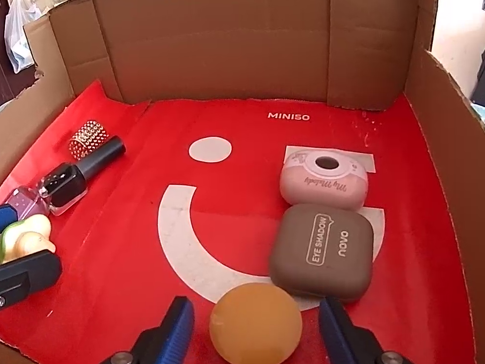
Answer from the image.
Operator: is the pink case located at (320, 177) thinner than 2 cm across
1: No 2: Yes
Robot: 1
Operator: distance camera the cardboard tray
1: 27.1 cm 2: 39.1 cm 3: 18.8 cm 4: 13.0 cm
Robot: 3
